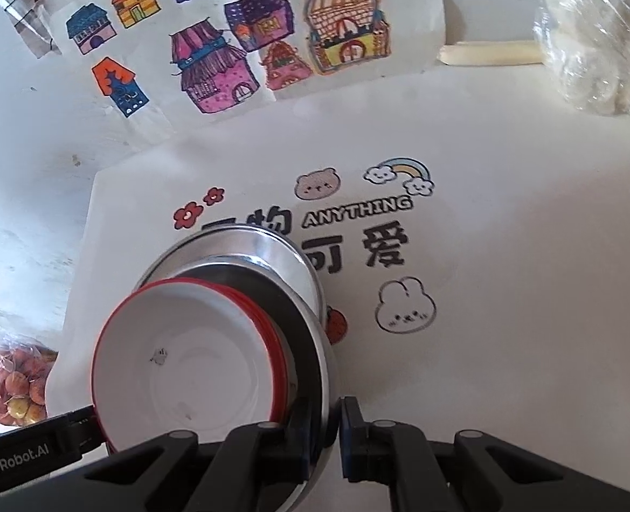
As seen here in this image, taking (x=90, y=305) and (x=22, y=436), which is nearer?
(x=22, y=436)

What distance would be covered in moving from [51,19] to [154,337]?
367 mm

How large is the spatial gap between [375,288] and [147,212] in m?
0.255

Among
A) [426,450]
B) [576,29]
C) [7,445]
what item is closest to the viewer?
[426,450]

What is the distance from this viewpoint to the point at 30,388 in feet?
2.724

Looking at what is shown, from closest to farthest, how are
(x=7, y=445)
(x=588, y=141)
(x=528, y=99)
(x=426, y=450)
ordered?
(x=426, y=450) → (x=7, y=445) → (x=588, y=141) → (x=528, y=99)

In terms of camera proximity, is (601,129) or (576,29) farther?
(601,129)

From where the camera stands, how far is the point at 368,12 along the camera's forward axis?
34.4cm

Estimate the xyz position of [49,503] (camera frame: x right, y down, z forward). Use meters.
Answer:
(-0.046, 0.040, 0.047)

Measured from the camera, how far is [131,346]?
5.95 inches

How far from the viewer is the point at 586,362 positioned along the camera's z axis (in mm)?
209

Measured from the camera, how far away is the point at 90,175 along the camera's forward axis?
47.6 cm

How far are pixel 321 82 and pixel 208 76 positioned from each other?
12.1 centimetres

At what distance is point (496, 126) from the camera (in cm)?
32.7

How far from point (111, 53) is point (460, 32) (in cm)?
36.4

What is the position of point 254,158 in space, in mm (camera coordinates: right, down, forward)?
(-59, -97, 384)

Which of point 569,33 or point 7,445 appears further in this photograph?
point 569,33

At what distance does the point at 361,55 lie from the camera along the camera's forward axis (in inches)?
15.21

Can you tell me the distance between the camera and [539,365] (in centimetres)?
21.9

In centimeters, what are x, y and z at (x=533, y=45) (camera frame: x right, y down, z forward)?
(23.1, -23.7, 34.2)

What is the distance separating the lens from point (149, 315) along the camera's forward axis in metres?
0.151

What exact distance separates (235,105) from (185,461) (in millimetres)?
419

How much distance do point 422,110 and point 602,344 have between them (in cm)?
26.1
